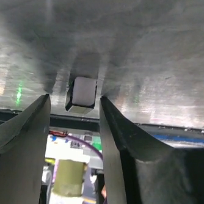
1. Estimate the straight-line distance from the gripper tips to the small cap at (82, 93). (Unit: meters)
Roughly 0.042m
